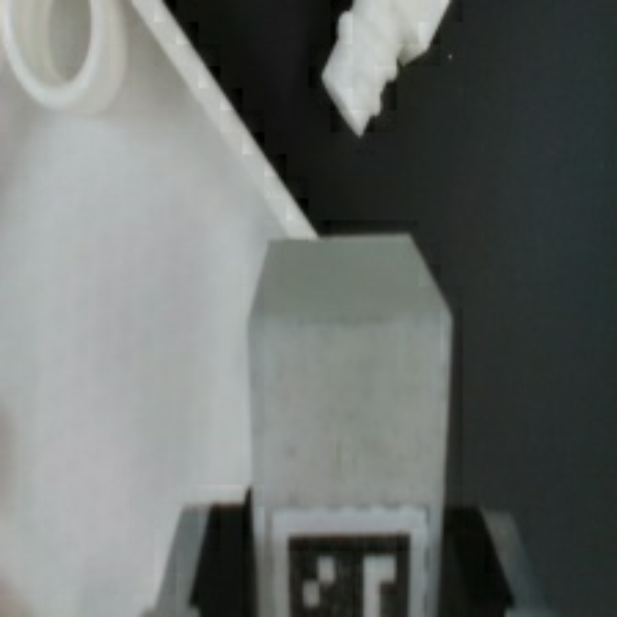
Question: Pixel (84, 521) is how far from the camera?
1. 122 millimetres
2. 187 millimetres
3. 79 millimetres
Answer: 2

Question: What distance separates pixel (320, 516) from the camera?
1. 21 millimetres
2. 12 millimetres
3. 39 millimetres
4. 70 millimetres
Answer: 4

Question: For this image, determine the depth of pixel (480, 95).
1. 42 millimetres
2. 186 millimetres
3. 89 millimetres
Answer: 2

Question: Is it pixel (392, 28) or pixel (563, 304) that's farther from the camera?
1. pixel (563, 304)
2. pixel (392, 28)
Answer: 1

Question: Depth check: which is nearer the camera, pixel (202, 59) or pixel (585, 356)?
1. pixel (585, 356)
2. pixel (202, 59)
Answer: 2

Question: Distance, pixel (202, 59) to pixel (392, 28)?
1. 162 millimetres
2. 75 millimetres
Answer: 2

